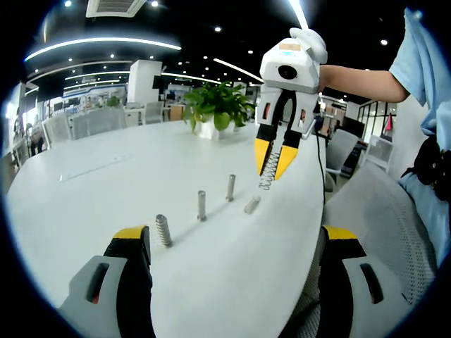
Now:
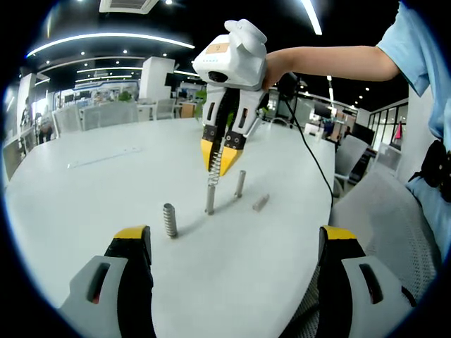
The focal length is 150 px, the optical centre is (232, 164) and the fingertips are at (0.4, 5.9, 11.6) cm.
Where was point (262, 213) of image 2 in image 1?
[254, 215]
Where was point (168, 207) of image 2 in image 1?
[161, 218]
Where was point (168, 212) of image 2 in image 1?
[160, 223]
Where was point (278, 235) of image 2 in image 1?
[272, 237]
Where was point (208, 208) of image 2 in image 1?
[200, 214]
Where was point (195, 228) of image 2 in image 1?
[188, 235]
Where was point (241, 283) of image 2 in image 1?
[237, 286]
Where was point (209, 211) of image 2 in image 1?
[201, 217]
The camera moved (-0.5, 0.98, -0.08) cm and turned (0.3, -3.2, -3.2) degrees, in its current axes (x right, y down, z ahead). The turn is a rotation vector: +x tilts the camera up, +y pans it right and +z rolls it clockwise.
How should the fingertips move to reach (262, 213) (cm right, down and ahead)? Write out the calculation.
In image 1: (254, 215)
Lens distortion: small
Corrected for the turn = (254, 215) rotated by (-0.3, 3.2, 3.2) degrees = (260, 218)
Disparity in y = 218 − 213 = 5 px, too small to triangulate
Estimated depth ≈ 26.8 cm
Right of the camera ≈ 5.7 cm
Down from the camera ≈ 9.3 cm
From the fingertips = (right, down, depth) − fingertips = (5.7, 9.3, 26.8) − (0.4, 5.9, 11.6) = (5.3, 3.4, 15.2) cm
Is that point where the fingertips would close? no
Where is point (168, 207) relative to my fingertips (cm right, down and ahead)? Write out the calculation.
In image 1: (161, 218)
Lens distortion: too large to triangulate
Estimated depth ≈ 16.4 cm
Right of the camera ≈ -7.6 cm
Down from the camera ≈ 5.2 cm
From the fingertips = (right, down, depth) − fingertips = (-7.6, 5.2, 16.4) − (0.4, 5.9, 11.6) = (-8.0, -0.7, 4.8) cm
Is that point where the fingertips would close? no
